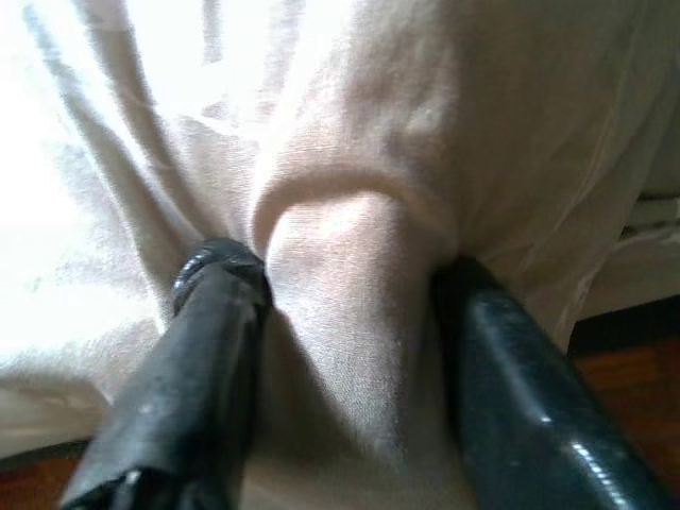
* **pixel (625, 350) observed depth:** 13.2 cm
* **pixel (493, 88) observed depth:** 6.9 cm
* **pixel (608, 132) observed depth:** 8.7 cm
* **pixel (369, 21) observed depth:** 6.3 cm
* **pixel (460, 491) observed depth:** 7.4 cm
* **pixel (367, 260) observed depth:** 6.9 cm
